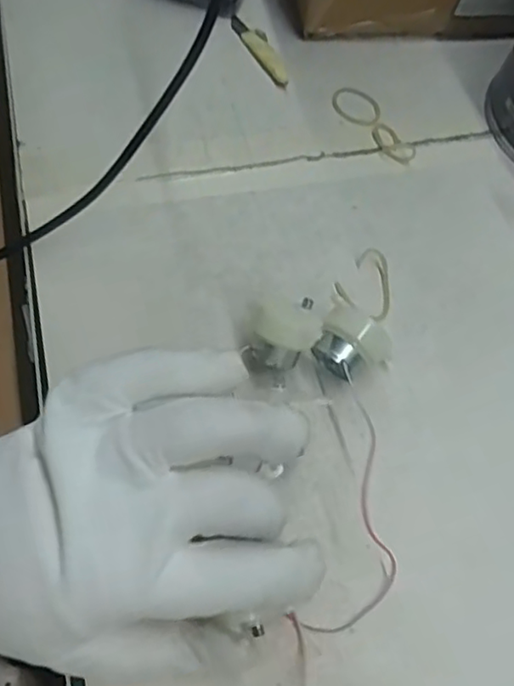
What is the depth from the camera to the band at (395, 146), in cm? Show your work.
Edges: (372, 127), (410, 162)
Physical span parallel to the image plane ~ 3.1 cm
Apparent span = sqrt((410 - 372)**2 + (162 - 127)**2) = 52 px
Focal length ~ 630 px
Depth = focal length * physical span / apparent span = 630 * 3.1 / 52 = 37.6 cm
